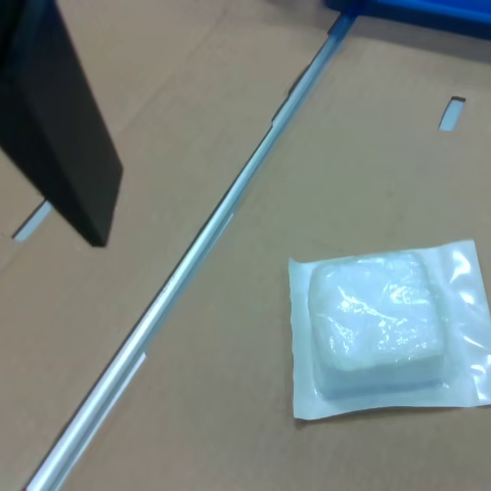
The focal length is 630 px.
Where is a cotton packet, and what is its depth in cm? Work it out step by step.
Position in the image: (392, 327)
Endpoints: (391, 252), (404, 406)
Apparent size = sqrt((404 - 391)**2 + (406 - 252)**2) = 155 px
Real size ~ 6.2 cm
Depth = focal length * real size / apparent size = 630 * 6.2 / 155 = 25.2 cm
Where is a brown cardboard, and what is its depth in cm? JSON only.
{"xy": [363, 176], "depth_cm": 32.0}
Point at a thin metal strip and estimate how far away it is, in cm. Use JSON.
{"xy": [51, 475], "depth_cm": 24.1}
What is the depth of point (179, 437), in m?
0.247
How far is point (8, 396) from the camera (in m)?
0.261
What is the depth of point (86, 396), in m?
0.259
